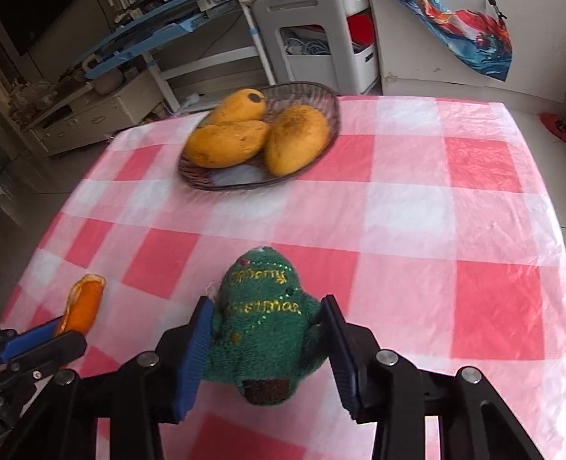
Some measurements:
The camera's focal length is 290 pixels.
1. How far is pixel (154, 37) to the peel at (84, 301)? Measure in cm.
88.3 cm
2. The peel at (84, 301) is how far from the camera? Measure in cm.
13.7 cm
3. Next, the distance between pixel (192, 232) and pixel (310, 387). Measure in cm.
13.4 cm
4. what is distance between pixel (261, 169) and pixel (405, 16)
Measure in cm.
89.7 cm
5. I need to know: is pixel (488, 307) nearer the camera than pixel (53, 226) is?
Yep
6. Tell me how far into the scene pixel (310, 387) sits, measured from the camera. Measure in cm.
12.0 cm
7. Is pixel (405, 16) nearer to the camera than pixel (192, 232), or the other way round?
Pixel (192, 232)
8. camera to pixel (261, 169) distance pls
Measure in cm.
21.6 cm
